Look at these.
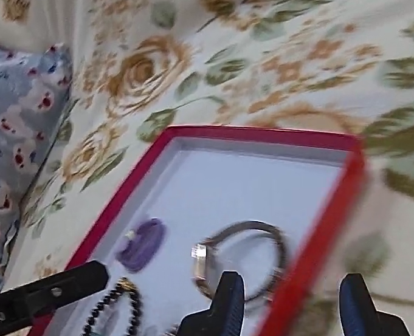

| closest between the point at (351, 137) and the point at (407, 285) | point at (407, 285) |
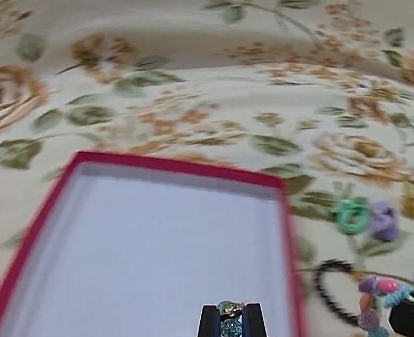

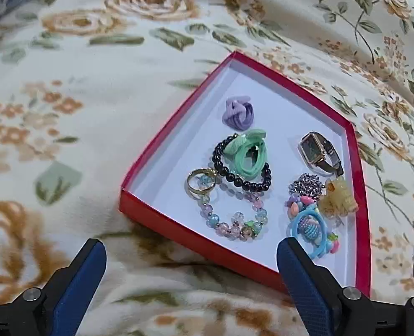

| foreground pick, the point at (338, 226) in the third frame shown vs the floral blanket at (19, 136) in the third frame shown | floral blanket at (19, 136) in the third frame shown |
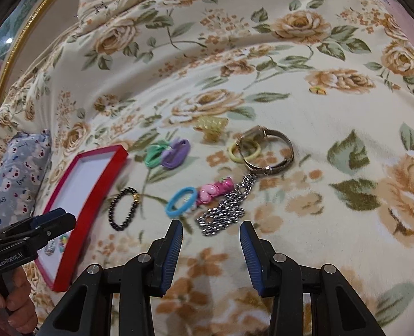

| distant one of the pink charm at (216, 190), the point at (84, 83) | point at (84, 83) |
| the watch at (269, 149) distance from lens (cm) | 20 |
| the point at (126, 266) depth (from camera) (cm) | 7 |
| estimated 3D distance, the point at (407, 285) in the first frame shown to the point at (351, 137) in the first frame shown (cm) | 10 |
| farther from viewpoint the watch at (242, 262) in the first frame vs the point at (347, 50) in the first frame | point at (347, 50) in the first frame |
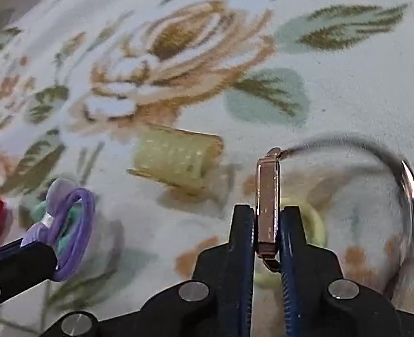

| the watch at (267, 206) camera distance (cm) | 12 |
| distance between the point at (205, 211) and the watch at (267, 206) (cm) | 6 |
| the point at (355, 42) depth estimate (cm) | 18 |
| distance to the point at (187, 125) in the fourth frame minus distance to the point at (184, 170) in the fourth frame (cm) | 6 |
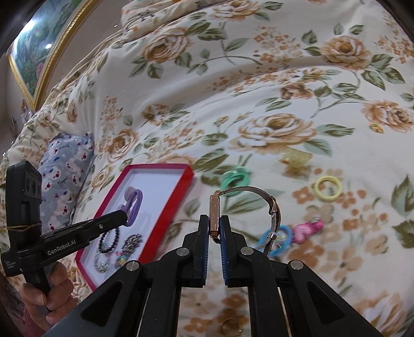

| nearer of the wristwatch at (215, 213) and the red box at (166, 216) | wristwatch |
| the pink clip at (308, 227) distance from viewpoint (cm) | 14 |
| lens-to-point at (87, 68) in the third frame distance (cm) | 29 |
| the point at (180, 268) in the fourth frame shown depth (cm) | 14 |
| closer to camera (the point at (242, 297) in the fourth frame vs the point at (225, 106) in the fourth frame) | point at (242, 297) in the fourth frame |
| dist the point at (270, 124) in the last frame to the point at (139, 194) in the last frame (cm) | 26 |
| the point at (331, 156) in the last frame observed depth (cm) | 19 |
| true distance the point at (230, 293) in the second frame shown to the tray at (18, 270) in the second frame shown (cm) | 17 |
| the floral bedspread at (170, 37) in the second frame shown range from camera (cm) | 52 |
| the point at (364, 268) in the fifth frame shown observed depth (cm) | 13 |
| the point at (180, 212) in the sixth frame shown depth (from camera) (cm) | 26 |
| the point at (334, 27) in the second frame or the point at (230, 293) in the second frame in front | point at (230, 293) in the second frame |
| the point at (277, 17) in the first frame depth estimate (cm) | 46 |
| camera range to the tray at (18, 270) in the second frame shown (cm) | 22 |
